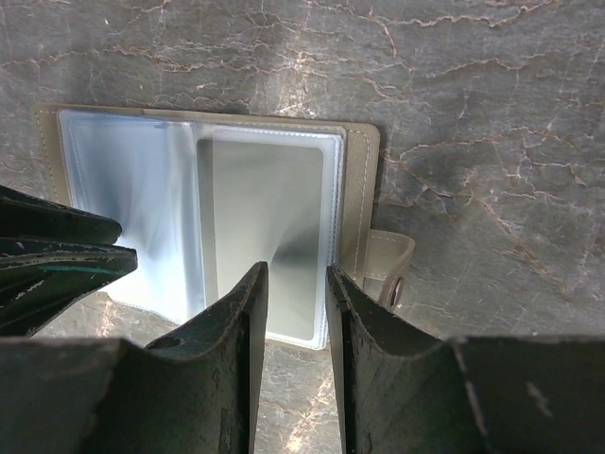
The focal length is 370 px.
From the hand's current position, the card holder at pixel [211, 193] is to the left.
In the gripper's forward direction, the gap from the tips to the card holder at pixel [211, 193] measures 3.2 centimeters.
